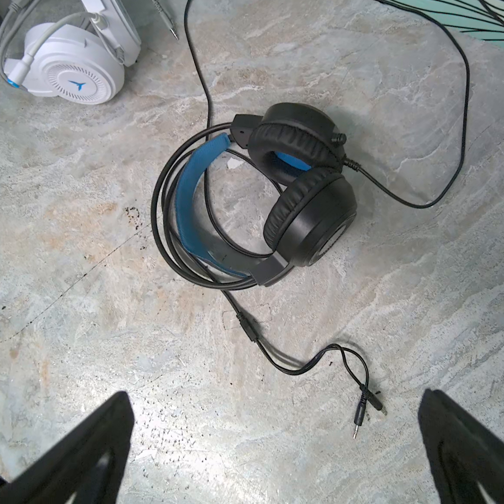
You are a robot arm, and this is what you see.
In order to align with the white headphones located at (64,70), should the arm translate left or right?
Pretty sure it's left.
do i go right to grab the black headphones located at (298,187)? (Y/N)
Y.
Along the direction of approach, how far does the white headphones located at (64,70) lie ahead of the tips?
Estimated 33.3 centimeters.
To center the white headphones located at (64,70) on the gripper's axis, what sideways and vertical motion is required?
Move the gripper 24.6 centimeters to the left and 10.0 centimeters up.
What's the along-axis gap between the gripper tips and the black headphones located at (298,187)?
Looks like 18.8 centimeters.
